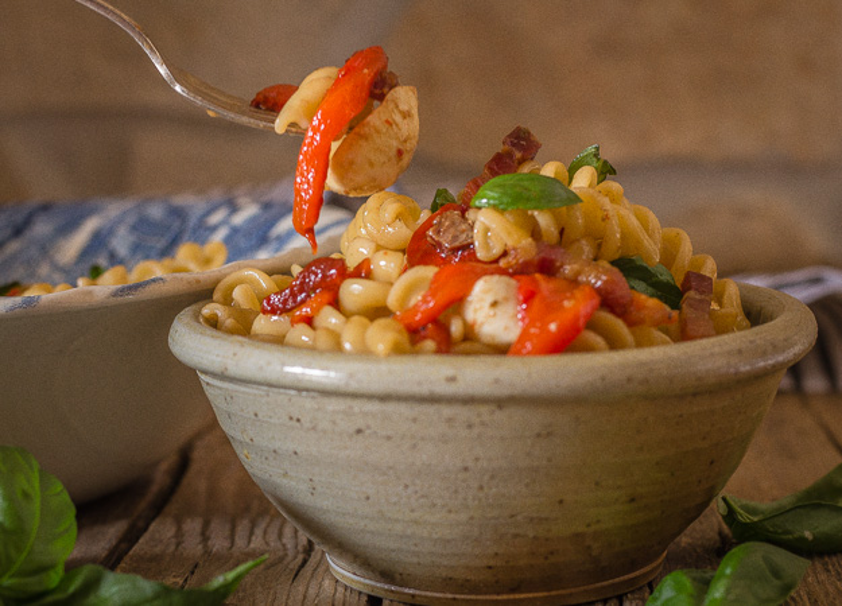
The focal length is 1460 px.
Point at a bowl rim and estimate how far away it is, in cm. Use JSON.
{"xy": [515, 375], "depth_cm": 31.7}
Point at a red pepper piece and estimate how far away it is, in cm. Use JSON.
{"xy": [330, 129], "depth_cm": 39.3}
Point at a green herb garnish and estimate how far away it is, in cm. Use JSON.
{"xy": [524, 193], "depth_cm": 35.0}
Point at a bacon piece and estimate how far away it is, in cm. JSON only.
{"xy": [579, 275], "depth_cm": 35.1}
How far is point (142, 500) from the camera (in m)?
0.46
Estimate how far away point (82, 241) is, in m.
0.57
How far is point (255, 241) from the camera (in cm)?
53.7
